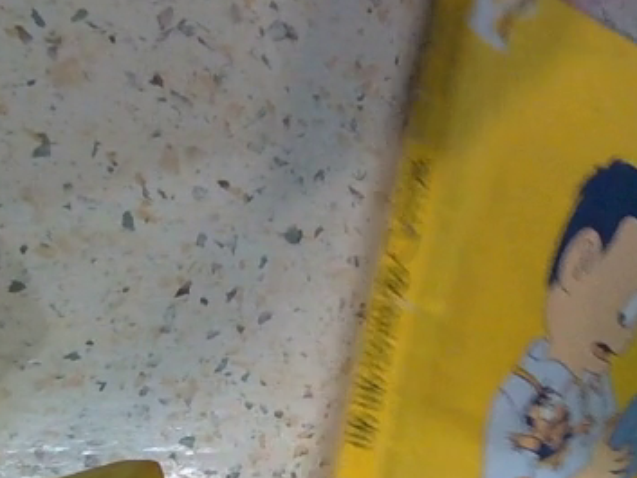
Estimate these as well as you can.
1. Work out how far the book seen at <569, 354> is from the camera's viewpoint.
A) 31.9 centimetres
B) 16.4 centimetres
B)
2. If you measured from the camera, would the spot at <358, 240> or the spot at <148, 116> be closer?
A) the spot at <148, 116>
B) the spot at <358, 240>
A)
3. is the spot at <327, 69> further away than 8 centimetres from cam
A) No
B) Yes
B)
4. Give me the depth of the spot at <511, 65>.
A) 9.1 centimetres
B) 14.1 centimetres
B)
5. Calculate the distance from the book seen at <569, 354> to the spot at <410, 413>.
A) 4.7 centimetres
B) 3.3 centimetres
C) 1.6 centimetres
D) 2.3 centimetres
A)
6. What's the distance to the spot at <468, 123> from the camera position?
A) 8.4 centimetres
B) 5.1 centimetres
C) 22.8 centimetres
D) 13.8 centimetres
D)
7. Find the distance between the spot at <410, 413> and the camera.
A) 7.1 centimetres
B) 14.3 centimetres
B)
